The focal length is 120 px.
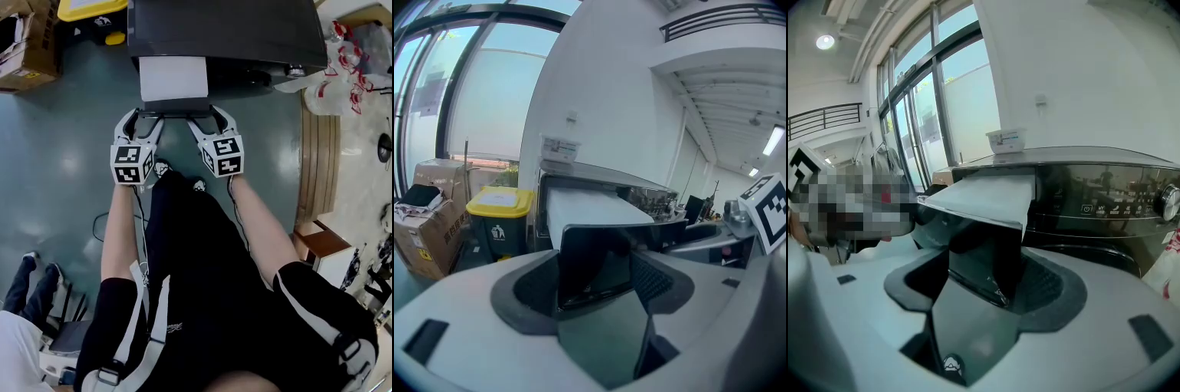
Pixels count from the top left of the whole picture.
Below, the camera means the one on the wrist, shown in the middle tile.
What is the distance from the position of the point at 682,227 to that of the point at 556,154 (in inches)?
16.92

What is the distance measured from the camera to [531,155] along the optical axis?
87.0cm

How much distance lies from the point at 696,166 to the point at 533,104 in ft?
14.524

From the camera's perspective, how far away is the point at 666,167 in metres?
1.789

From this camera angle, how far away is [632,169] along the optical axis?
4.685 feet

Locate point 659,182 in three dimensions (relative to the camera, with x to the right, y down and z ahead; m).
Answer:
(1.241, -0.236, 1.843)

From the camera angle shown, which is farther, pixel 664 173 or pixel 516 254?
pixel 664 173

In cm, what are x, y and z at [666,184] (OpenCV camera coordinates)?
(144.9, -22.4, 194.5)

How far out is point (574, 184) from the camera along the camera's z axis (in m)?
0.206

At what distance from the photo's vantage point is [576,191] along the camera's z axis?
0.201 meters

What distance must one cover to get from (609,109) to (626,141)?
1.357ft

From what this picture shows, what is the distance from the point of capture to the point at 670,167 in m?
1.846

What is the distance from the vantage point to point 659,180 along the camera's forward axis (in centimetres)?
180.5

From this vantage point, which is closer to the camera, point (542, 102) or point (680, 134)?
point (542, 102)

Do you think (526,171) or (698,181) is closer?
(526,171)

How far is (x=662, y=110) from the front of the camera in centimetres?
128.4

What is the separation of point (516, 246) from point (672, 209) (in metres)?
0.918
